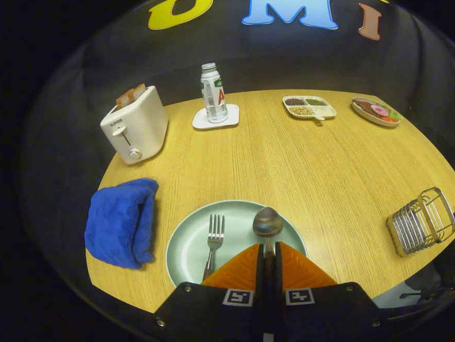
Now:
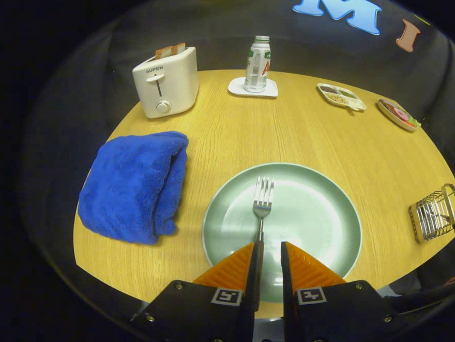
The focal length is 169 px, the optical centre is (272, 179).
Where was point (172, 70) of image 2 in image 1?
[131, 120]
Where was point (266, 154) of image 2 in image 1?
[221, 188]
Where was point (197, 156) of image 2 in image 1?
[165, 198]
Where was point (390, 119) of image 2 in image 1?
[366, 119]
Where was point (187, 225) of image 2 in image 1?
[162, 254]
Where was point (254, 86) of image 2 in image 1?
[214, 117]
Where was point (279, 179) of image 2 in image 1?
[228, 213]
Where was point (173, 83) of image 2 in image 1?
[136, 132]
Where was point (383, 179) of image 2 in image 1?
[352, 194]
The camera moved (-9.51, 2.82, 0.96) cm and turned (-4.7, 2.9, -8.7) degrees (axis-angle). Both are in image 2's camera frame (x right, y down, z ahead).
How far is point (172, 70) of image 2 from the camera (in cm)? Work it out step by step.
Same point in image 1: (131, 120)
Lens distortion: too large to triangulate
Estimated depth ≈ 20.0 cm
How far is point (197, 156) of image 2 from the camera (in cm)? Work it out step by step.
Same point in image 1: (165, 198)
Lens distortion: too large to triangulate
Estimated depth ≈ 25.2 cm
